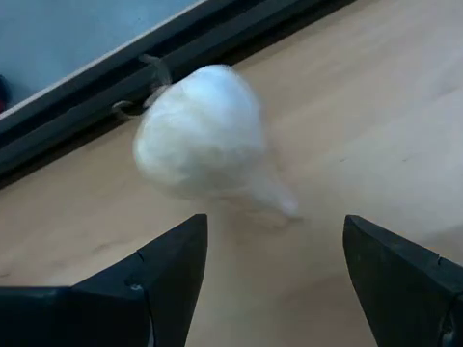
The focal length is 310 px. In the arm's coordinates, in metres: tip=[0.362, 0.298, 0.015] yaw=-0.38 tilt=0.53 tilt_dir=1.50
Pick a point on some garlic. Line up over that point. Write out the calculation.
Garlic: at (207, 135)
Spot straight below the gripper: (273, 229)
Error right in the picture ≈ -0.016 m
Error up in the picture ≈ 0.030 m
Picture right, in the arm's axes = (cos(yaw), sin(yaw)) = (cos(-0.38), sin(-0.38)) = (0.929, -0.371)
Picture up, in the arm's axes = (-sin(yaw), cos(yaw)) = (0.371, 0.929)
Move = error right * picture right + error up * picture up = -0.016 * (0.929, -0.371) + 0.030 * (0.371, 0.929) = (-0.004, 0.034) m
New position = tip + move = (0.362, 0.298) + (-0.004, 0.034) = (0.358, 0.332) m
Distance to move = sqrt((-0.004)^2 + 0.034^2) = 0.034 m
Already lined up (within 0.02 m)? 0.034 >= 0.02, so no
